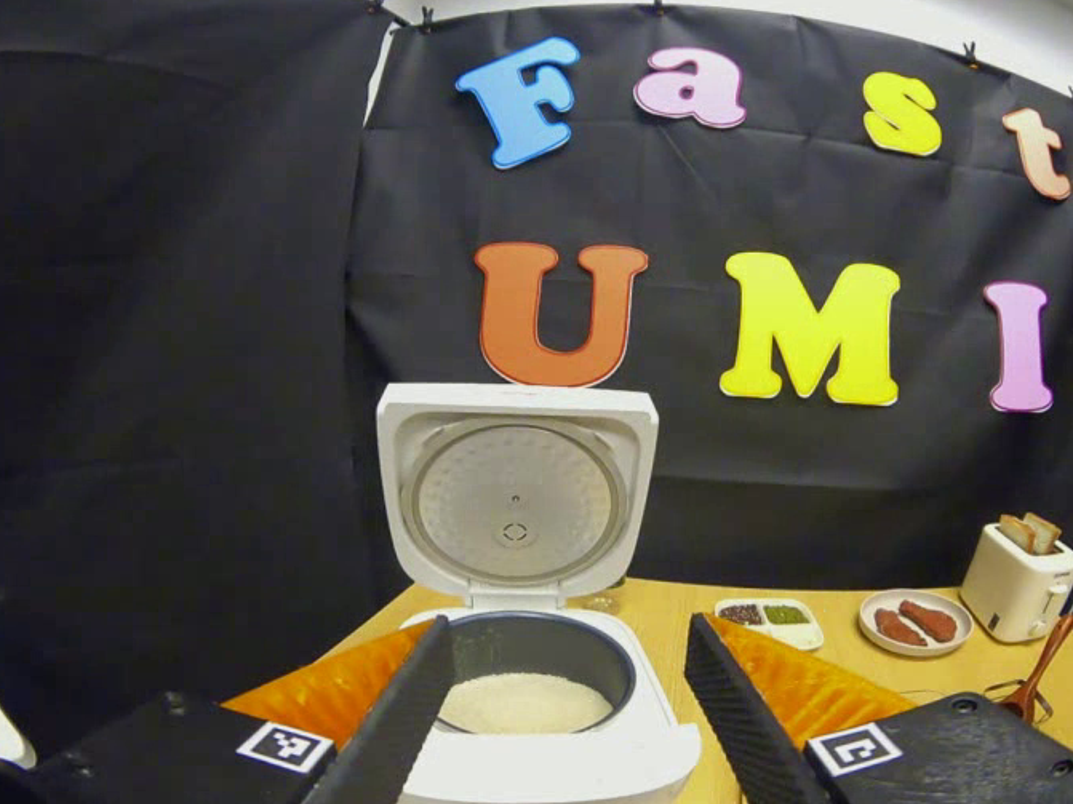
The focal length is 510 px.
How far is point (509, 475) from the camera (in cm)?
41.0
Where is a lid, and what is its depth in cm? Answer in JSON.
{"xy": [515, 499], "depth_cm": 42.2}
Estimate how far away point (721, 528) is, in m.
0.86
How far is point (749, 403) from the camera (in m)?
0.83
